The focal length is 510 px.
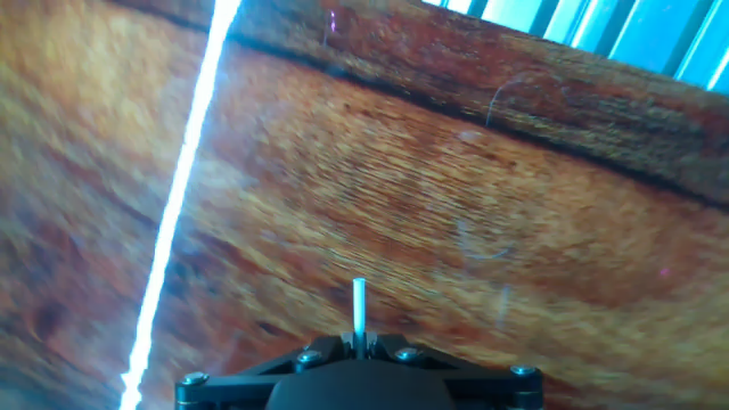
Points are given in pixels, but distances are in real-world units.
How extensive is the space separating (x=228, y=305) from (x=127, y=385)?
0.476 ft

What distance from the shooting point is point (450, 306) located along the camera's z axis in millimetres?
373

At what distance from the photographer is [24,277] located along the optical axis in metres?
0.481

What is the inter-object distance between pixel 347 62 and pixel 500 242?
16.2 cm

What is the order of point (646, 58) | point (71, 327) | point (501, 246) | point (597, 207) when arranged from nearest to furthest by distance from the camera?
1. point (646, 58)
2. point (597, 207)
3. point (501, 246)
4. point (71, 327)

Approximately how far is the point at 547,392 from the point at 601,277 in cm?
9.4

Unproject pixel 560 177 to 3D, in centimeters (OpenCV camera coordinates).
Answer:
(12.4, -1.5, 33.2)

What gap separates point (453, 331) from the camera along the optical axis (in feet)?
1.236

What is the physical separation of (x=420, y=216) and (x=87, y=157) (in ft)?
0.932

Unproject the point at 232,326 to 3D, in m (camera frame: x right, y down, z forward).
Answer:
(-0.112, 0.105, 0.429)

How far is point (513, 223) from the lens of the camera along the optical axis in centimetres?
34.7

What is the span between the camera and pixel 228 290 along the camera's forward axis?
423 mm

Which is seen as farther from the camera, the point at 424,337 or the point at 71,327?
the point at 71,327

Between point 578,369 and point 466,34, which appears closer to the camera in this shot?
point 466,34

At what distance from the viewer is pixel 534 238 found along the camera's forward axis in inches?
13.59

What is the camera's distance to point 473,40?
328mm

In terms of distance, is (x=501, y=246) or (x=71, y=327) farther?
(x=71, y=327)

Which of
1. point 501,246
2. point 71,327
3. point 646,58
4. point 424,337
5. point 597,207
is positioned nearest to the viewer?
point 646,58

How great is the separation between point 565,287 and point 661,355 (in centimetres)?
7.4

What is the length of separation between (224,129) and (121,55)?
0.102 m

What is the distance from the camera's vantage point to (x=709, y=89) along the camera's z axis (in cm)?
29.9

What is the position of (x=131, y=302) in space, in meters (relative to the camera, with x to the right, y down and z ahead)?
(-0.207, 0.090, 0.453)

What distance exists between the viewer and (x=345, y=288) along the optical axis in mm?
393
